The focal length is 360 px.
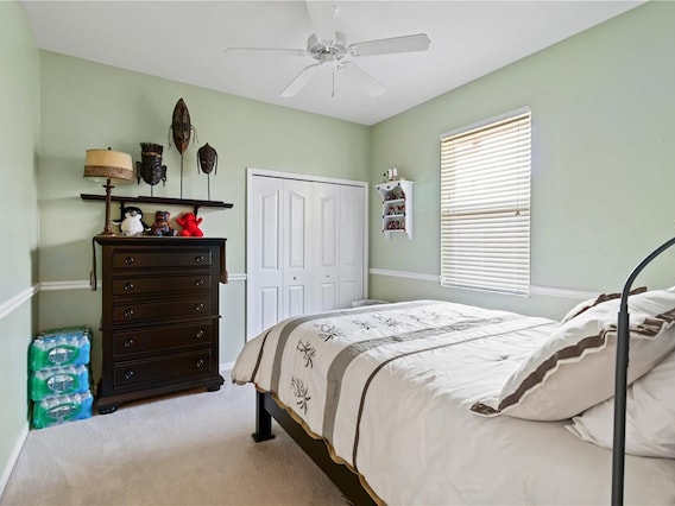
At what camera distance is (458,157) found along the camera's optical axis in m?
3.42

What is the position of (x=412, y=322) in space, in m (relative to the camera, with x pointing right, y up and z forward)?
(0.44, -0.41, 2.13)

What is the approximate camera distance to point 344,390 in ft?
4.96

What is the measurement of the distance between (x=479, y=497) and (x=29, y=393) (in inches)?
112

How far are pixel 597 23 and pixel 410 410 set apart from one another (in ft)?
9.11

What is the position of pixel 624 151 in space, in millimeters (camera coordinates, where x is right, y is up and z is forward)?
(1819, 644, 2325)

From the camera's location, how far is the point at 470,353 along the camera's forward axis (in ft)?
5.13

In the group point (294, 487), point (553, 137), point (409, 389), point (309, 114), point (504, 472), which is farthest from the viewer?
point (309, 114)

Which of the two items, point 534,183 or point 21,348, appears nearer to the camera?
point 21,348

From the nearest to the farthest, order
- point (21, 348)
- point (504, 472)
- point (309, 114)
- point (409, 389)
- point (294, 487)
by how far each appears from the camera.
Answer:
point (504, 472) → point (409, 389) → point (294, 487) → point (21, 348) → point (309, 114)

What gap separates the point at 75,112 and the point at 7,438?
2.35m

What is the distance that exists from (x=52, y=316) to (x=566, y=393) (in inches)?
132

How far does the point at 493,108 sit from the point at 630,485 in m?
2.97

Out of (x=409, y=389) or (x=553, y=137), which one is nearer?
(x=409, y=389)

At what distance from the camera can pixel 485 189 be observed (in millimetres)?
3178

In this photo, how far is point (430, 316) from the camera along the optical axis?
7.55ft

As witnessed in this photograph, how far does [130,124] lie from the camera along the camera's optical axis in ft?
10.1

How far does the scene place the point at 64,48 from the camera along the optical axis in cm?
272

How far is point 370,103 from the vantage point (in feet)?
12.4

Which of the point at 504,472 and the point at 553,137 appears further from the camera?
the point at 553,137

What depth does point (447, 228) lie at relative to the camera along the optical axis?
3542 mm

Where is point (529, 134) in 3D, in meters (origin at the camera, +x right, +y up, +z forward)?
(1.50, 0.92, 2.85)

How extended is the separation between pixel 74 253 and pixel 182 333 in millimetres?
1070
